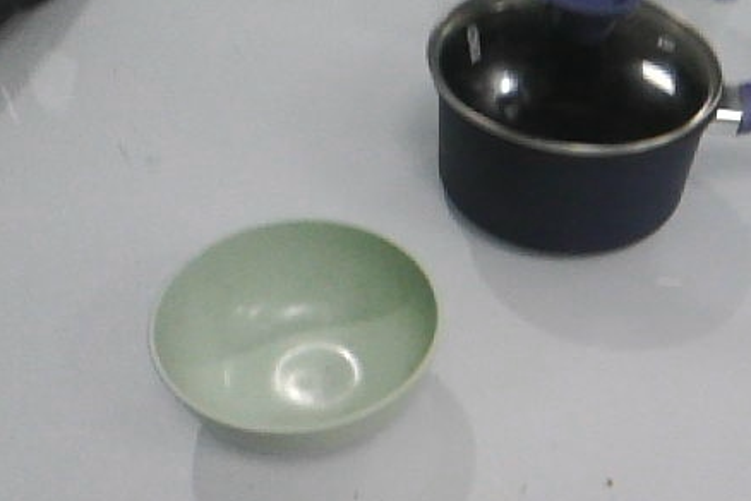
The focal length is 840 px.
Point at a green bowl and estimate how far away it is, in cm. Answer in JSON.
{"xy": [294, 335], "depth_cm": 46.8}
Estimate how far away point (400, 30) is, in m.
0.665
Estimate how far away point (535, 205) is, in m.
0.484
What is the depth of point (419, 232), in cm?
52.5
